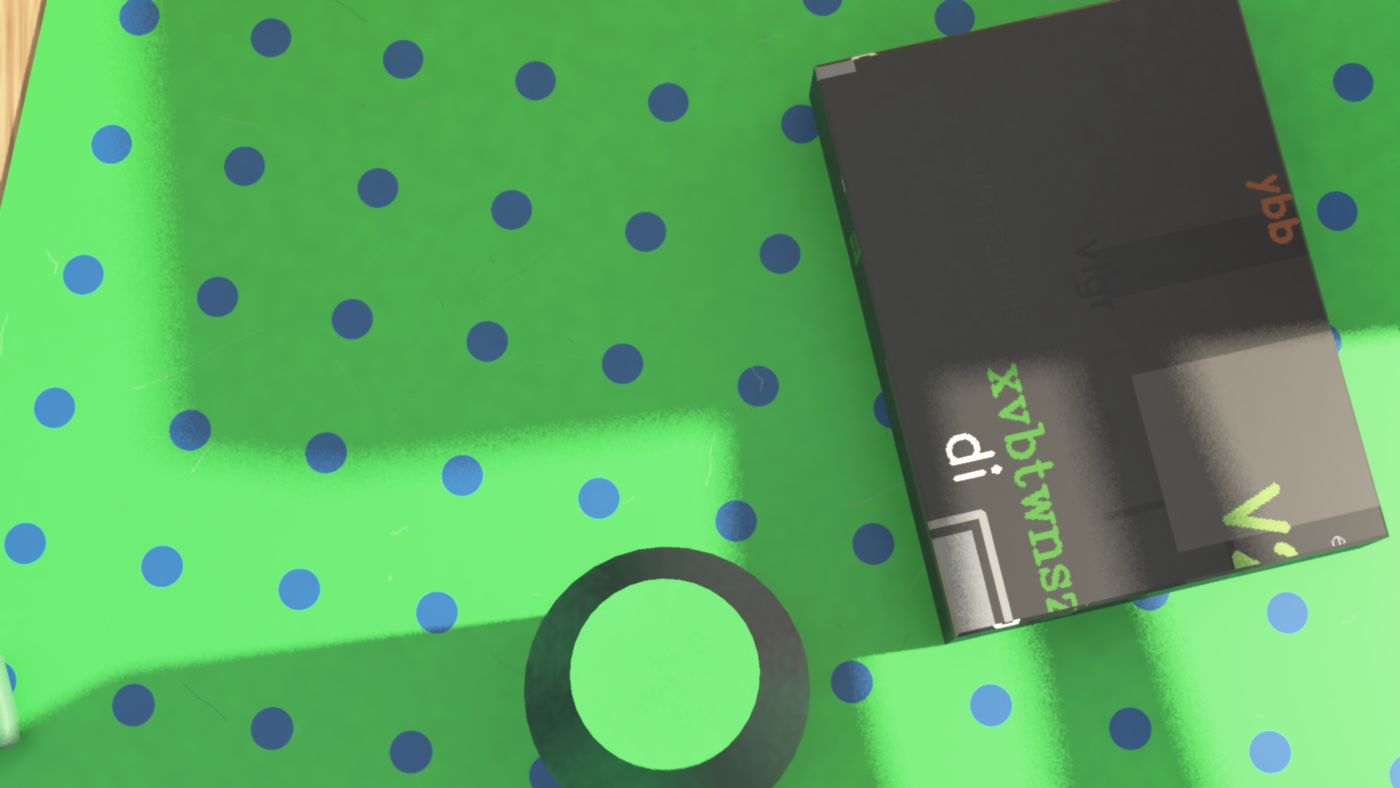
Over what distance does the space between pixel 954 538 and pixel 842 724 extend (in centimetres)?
5.2

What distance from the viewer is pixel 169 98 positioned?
559mm

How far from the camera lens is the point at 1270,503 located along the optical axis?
0.520 metres

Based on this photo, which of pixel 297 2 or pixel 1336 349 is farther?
pixel 297 2

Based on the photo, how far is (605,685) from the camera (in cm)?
37.9

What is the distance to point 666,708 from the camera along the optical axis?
0.379 metres

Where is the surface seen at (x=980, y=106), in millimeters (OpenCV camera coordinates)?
(63, -64, 535)

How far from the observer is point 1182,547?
51.8 cm

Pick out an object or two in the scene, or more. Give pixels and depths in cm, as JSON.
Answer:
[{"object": "bottle", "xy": [667, 676], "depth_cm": 38.0}]

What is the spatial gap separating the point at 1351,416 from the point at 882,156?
117 millimetres

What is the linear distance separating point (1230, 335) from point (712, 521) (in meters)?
0.122

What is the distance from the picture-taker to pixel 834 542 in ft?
1.779

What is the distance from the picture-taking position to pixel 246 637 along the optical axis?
0.538m

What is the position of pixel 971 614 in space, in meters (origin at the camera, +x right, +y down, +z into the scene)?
(0.058, 0.047, 0.515)

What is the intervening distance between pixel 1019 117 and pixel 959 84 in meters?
0.015

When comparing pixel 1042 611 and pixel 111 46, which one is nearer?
pixel 1042 611

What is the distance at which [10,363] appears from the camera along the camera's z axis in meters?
0.548
